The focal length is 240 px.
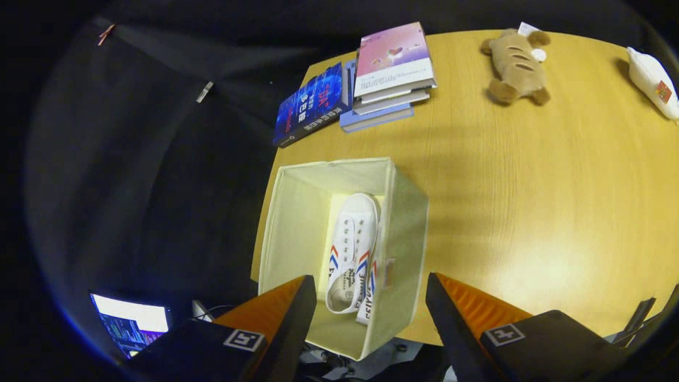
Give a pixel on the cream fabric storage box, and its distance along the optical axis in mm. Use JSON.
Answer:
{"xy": [296, 229], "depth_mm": 410}

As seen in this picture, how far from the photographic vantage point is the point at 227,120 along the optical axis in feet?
2.967

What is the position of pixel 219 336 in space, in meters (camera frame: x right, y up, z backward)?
(-0.051, -0.065, -0.068)

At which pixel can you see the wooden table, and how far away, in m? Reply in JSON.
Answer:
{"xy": [552, 193], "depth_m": 0.258}

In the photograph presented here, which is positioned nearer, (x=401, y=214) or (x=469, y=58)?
(x=401, y=214)

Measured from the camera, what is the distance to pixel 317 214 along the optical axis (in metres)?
0.455

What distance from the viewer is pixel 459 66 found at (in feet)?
1.360

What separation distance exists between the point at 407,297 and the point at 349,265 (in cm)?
11.6

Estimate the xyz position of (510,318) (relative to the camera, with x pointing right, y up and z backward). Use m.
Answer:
(0.074, -0.068, -0.071)

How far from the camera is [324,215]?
18.69 inches

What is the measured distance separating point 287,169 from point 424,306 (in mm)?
347

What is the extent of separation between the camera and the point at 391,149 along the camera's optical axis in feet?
1.497

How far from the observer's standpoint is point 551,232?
24.6 centimetres

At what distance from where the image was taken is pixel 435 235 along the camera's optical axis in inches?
14.25

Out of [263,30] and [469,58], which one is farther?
[263,30]

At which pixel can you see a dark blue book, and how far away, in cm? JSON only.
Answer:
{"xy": [310, 106], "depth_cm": 56.2}

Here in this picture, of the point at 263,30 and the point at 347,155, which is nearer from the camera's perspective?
the point at 347,155

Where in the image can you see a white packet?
[653,84]

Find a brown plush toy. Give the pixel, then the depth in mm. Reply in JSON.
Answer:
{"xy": [516, 68], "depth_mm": 275}

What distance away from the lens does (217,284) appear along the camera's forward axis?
82.4 cm

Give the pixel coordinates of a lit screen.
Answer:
(130, 328)

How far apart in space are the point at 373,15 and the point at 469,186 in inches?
24.95

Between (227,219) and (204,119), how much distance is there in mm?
480
